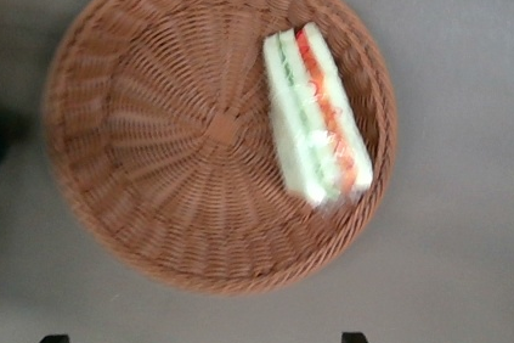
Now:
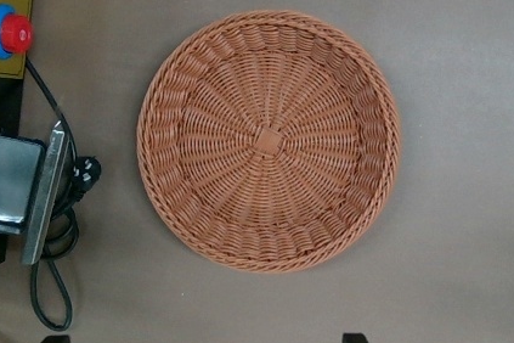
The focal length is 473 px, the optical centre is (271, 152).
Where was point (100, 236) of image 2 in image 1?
[12, 225]
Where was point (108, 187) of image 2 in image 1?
[20, 169]
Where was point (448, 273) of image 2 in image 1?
[436, 295]
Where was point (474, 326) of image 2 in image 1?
out of view
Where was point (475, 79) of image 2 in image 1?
[506, 64]
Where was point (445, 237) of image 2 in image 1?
[437, 255]
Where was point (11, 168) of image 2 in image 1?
out of view
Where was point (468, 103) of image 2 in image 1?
[491, 95]
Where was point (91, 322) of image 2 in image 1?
[7, 320]
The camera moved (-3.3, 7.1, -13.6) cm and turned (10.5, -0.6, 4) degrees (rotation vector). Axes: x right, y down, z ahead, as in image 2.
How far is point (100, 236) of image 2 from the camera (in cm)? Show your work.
Same point in image 1: (12, 225)
Lens distortion: small
With the camera's turn undone = (12, 225) rotated by (-10.5, 0.6, -4) degrees = (15, 336)
Parallax in y = 336 - 236 = 100 px
Pixels from centre = 336 - 152 = 184 px
Depth = (focal length * move down - pixels from centre * move ahead) / parallax = (473 * 7.1 - 184 * (-13.6)) / 100 = (3358.3 - (-2502.4)) / 100 = 5860.7 / 100 = 58.6 cm
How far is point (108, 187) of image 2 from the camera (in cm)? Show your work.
Same point in image 1: (20, 169)
Lens distortion: small
With the camera's turn undone = (20, 169) rotated by (-10.5, 0.6, -4) degrees = (24, 275)
Parallax in y = 275 - 187 = 88 px
Pixels from centre = 275 - 152 = 123 px
Depth = (focal length * move down - pixels from centre * move ahead) / parallax = (473 * 7.1 - 123 * (-13.6)) / 88 = (3358.3 - (-1672.8)) / 88 = 5031.1 / 88 = 57.2 cm
